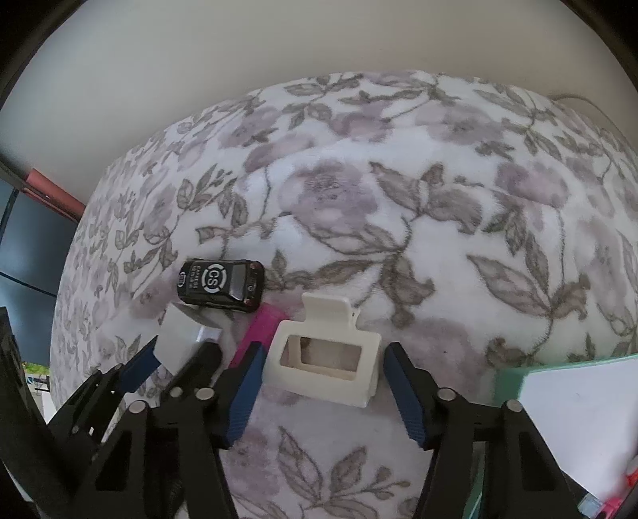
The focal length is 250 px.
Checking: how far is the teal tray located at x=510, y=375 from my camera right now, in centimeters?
8.3 cm.
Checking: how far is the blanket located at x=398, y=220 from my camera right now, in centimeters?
13.9 cm.
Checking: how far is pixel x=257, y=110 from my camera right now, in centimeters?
22.6 cm.
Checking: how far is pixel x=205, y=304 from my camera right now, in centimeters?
15.1 cm.
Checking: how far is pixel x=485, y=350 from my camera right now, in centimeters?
10.5 cm.
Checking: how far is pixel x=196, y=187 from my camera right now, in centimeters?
21.4 cm.
